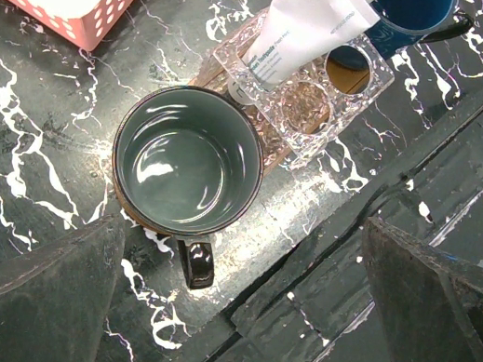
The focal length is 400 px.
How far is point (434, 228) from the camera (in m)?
0.41
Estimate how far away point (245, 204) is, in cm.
24.3
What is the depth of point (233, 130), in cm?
27.0
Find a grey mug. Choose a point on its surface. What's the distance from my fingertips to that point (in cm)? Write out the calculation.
Where the fingertips would meet: at (241, 225), depth ≈ 14.9 cm
Grey mug: at (188, 172), depth ≈ 32.0 cm
Ahead = object depth − fingertip depth = 32.0 − 14.9 = 17.1 cm
Right of the fingertips ≈ -4.5 cm
Down from the fingertips ≈ -2.2 cm
Distance = √(ahead² + right² + down²) = √(17.1² + (-4.5)² + (-2.2)²) = 17.8 cm
